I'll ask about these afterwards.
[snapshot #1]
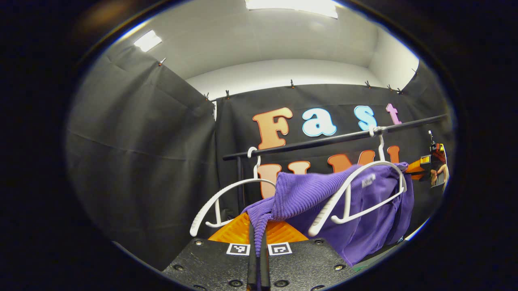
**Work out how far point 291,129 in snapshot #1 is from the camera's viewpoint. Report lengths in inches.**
Approx. 32.3 inches.

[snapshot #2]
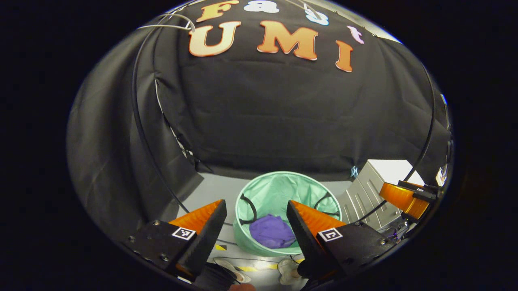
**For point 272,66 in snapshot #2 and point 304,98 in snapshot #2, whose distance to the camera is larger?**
Point 304,98 in snapshot #2.

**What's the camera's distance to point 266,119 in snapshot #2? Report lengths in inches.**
Approx. 29.2 inches.

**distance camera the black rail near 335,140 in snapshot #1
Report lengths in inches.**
Approx. 9.7 inches.

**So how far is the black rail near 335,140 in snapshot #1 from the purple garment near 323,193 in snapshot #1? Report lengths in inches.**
Approx. 7.2 inches.

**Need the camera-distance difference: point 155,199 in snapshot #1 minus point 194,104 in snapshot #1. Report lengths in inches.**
Approx. -17.0 inches.

